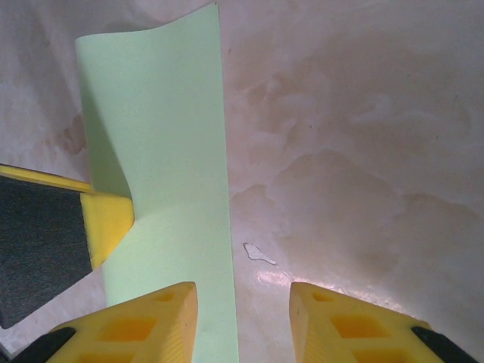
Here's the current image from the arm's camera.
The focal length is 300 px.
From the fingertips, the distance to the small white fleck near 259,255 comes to 0.038 metres.
